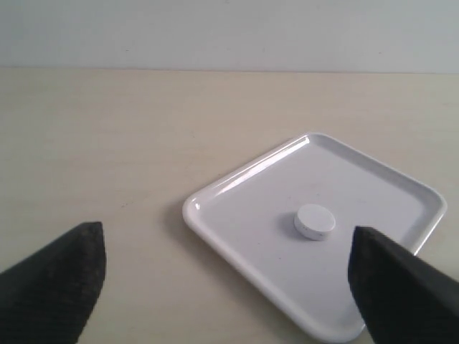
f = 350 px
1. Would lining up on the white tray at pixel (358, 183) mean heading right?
yes
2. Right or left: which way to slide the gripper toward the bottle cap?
right
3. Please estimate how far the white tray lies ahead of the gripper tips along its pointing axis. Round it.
30 cm
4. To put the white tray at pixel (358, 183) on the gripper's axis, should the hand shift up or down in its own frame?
down
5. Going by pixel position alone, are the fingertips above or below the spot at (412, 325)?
above
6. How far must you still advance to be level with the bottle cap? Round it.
21 cm
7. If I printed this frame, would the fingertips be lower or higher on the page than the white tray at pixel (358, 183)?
lower
